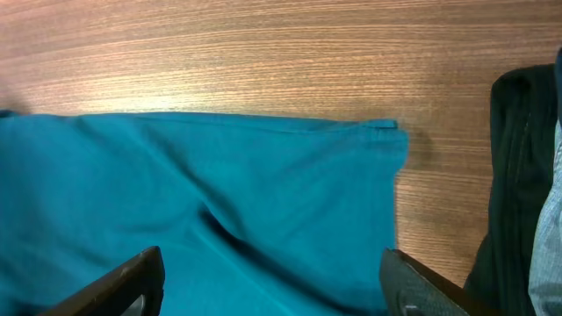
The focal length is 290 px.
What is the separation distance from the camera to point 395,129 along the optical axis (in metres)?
0.237

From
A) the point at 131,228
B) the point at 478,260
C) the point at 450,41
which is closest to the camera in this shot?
the point at 478,260

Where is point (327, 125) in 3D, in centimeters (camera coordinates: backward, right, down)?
(-25.4, 4.4, -2.9)

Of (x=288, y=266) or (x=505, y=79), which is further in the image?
(x=288, y=266)

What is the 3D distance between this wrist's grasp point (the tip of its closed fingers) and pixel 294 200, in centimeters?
16.2

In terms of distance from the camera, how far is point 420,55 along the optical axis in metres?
0.238

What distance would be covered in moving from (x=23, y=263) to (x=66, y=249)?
0.069m

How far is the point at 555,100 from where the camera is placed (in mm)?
181

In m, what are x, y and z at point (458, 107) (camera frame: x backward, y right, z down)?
(-0.226, 0.145, -0.040)

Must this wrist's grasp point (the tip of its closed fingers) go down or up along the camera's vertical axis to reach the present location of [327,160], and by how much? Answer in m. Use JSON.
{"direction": "up", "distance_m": 0.032}

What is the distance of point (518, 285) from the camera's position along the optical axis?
0.183 metres

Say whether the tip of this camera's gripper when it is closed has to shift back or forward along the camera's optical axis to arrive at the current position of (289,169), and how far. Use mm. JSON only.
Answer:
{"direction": "forward", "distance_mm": 166}

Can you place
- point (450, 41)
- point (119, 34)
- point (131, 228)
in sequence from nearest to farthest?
1. point (450, 41)
2. point (131, 228)
3. point (119, 34)

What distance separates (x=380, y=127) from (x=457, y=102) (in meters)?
0.062

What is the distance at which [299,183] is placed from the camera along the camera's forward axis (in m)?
0.256

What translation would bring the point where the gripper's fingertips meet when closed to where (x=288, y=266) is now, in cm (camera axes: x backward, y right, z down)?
(-15.6, 0.9, 6.2)

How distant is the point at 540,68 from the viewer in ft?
0.628

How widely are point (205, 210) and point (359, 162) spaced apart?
6.01 inches

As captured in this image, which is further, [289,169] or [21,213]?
[21,213]

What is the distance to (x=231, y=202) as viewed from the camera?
10.74 inches

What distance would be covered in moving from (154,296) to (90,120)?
1.044 feet

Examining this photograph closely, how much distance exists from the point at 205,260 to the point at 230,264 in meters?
0.026

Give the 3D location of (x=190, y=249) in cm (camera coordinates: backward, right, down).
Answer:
(-28.0, -8.7, 9.1)

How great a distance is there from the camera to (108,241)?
1.015ft

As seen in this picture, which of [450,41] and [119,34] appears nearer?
[450,41]

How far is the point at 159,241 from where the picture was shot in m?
0.292

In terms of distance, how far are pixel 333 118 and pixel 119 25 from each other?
0.279 meters
